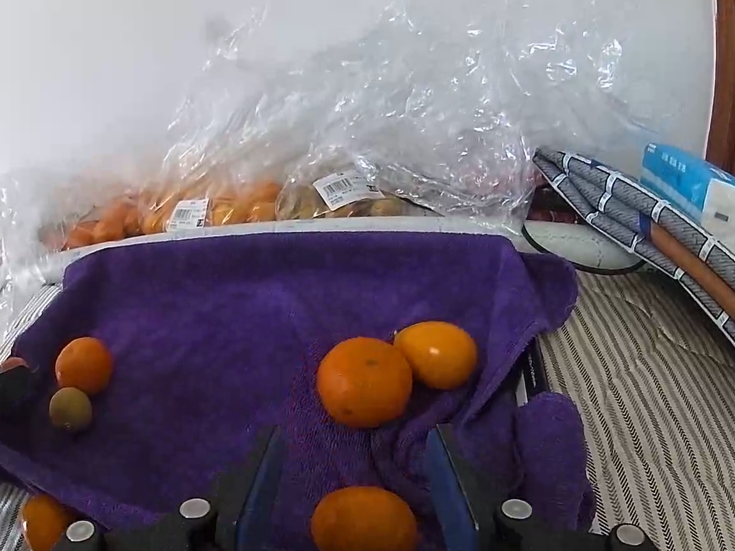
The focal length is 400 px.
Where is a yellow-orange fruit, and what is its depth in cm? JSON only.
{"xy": [436, 354], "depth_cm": 17.5}
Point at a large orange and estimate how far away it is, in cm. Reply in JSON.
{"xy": [363, 380], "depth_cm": 16.4}
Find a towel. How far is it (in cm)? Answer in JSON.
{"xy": [233, 307], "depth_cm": 25.5}
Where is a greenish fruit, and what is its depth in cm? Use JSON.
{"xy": [70, 407], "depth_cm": 17.6}
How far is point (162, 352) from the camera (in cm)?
23.1
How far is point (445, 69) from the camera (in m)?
0.254
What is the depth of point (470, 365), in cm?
17.7
